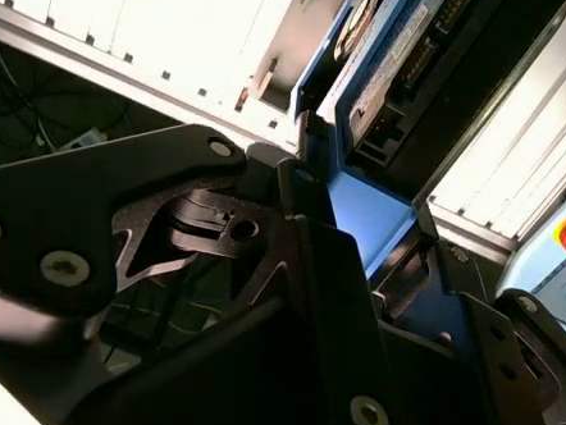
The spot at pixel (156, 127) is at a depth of 145.6 cm.
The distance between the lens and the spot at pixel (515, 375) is 8.7 cm.
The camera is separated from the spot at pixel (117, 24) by 49.8 cm.
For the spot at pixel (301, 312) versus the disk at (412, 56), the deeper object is the disk at (412, 56).
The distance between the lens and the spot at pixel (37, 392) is 6.5 cm.
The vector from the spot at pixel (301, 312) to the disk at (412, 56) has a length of 7.4 cm.
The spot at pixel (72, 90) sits 141.5 cm from the camera.
